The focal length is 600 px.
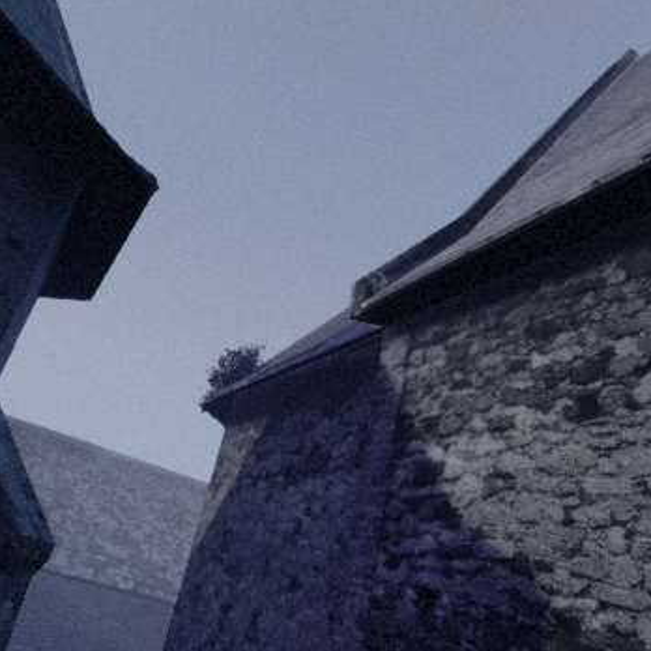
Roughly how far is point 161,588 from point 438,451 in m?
27.3

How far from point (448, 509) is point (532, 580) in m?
0.90

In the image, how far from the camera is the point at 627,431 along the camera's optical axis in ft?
12.2

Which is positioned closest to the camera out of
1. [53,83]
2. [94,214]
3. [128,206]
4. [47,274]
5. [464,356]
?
[53,83]

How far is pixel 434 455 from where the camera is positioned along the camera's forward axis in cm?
509

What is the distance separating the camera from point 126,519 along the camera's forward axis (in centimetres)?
3079

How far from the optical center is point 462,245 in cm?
566

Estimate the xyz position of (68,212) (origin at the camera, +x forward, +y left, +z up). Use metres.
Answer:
(5.89, 2.69, 1.19)

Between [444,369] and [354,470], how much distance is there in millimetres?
2382

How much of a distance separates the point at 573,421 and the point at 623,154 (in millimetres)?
2231

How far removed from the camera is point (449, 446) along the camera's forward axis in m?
4.97

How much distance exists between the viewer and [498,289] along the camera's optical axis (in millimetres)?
5144

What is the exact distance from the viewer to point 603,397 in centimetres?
393

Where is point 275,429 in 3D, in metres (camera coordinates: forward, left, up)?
(9.59, 0.83, -1.57)

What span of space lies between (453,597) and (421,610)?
0.34m

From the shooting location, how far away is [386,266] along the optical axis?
6633mm

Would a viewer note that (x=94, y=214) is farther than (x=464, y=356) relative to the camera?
Yes

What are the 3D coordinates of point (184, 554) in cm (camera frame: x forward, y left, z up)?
(3107, 732, -1137)

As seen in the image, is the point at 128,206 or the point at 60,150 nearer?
the point at 60,150

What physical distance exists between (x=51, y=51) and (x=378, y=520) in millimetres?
5503

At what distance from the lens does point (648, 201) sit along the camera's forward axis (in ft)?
13.1

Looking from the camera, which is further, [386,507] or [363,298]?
[363,298]

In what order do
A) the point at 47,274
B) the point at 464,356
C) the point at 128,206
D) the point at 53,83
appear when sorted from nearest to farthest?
the point at 53,83 → the point at 464,356 → the point at 128,206 → the point at 47,274
